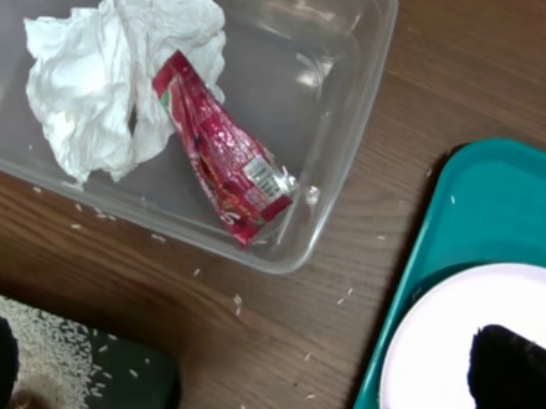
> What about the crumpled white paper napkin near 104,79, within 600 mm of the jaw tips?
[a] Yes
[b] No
[a]
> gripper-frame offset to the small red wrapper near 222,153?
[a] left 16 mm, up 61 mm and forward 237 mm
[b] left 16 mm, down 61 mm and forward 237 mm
[b]
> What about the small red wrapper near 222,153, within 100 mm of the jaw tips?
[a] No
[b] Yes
[a]
